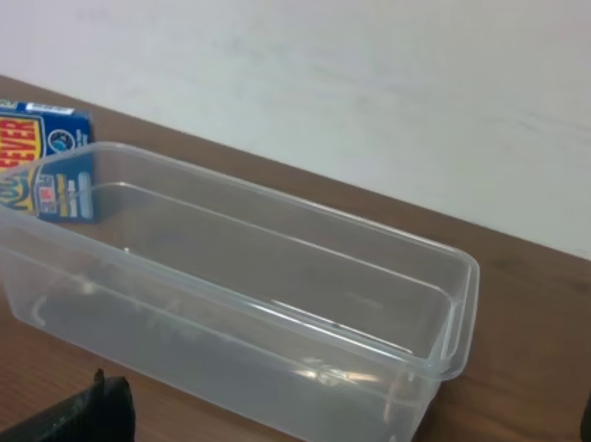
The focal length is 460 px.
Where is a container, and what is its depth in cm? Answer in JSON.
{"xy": [259, 341], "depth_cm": 24.8}
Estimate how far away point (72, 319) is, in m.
0.301
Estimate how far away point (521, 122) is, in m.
0.536
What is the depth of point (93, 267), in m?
0.266
